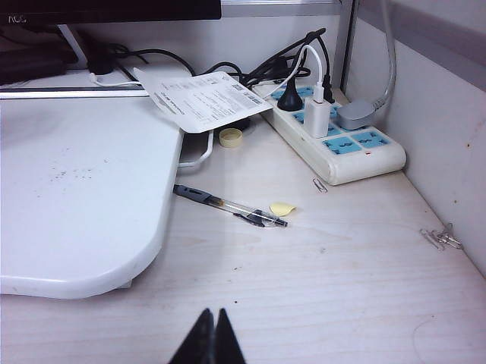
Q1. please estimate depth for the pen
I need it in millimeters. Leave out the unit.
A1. 363

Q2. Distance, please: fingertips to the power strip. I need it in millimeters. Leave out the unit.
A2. 371

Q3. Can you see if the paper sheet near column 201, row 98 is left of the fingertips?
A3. yes

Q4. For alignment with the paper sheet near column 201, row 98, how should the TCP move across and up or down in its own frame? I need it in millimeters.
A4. 57 to the left; 59 down

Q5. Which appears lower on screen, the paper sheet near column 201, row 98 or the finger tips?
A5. the finger tips

